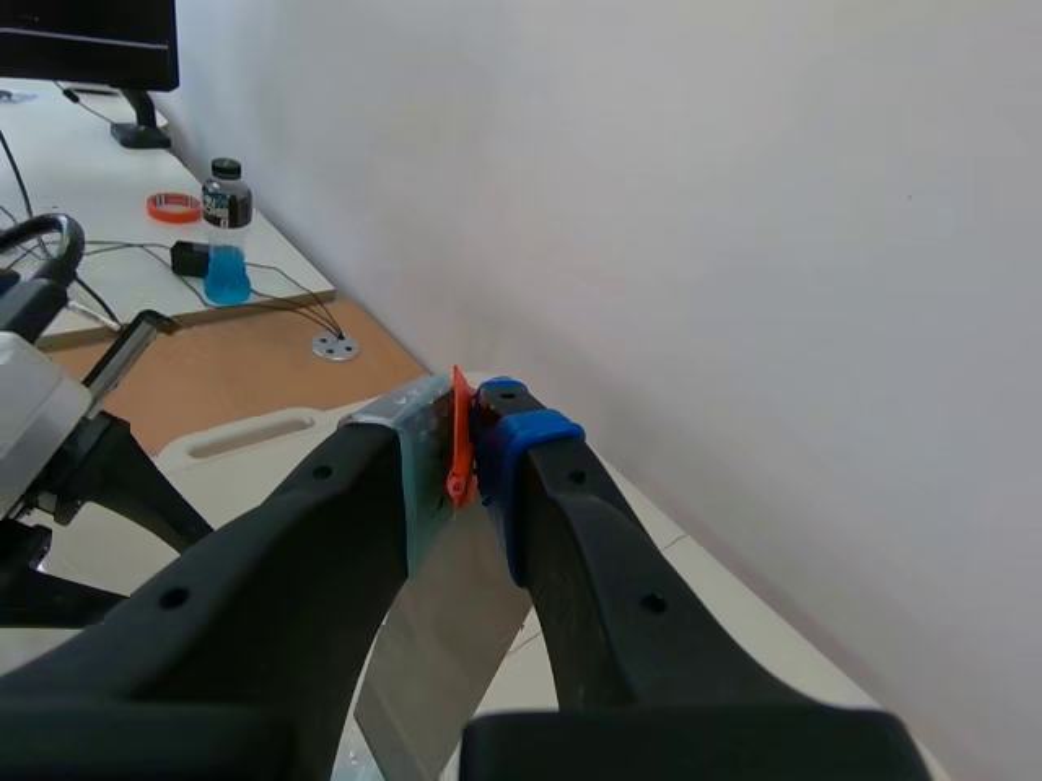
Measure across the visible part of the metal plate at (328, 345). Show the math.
Real size: about 7.3 cm
Opposite edges: (311, 342), (358, 350)
Size in pixels = sqrt((358 - 311)^2 + (350 - 342)^2) = 48 px
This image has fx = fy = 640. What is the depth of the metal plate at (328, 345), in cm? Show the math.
Distance = focal length * real size / size in pixels = 640 * 7.3 / 48 = 97.3 cm
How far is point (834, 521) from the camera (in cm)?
60.7
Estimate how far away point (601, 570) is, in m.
0.070
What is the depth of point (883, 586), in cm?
58.8
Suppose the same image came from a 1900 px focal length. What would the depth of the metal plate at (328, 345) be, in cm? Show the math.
Distance = focal length * real size / size in pixels = 1900 * 7.3 / 48 = 289.0 cm
